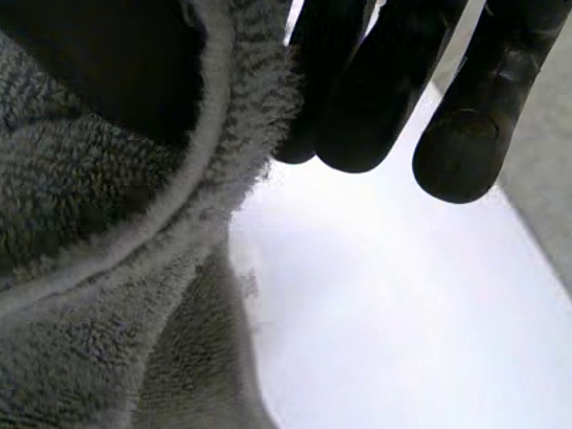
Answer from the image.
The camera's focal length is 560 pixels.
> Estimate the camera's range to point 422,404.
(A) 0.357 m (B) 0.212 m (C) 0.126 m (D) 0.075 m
A
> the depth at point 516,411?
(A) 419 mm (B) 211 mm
A
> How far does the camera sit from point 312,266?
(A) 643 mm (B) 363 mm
B
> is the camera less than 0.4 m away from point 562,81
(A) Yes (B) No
B
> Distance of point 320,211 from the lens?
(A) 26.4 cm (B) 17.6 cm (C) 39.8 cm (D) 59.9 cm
C
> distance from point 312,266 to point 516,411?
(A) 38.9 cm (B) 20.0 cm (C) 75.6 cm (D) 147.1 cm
B
